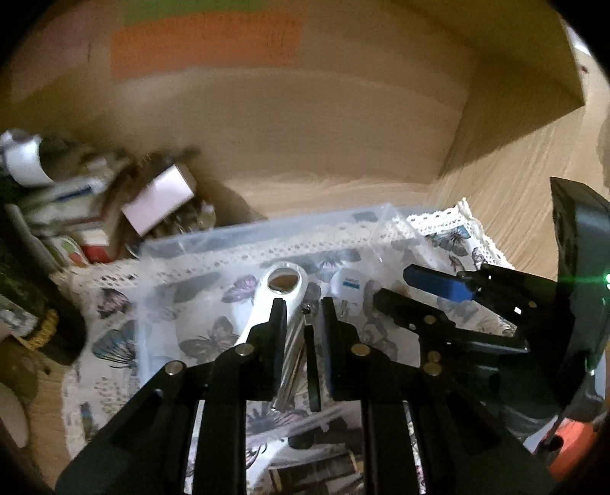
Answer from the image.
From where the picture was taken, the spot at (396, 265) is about 28.8 centimeters away.
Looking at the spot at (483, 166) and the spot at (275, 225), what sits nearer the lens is the spot at (275, 225).
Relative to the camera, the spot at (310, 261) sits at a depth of 27.1 centimeters.
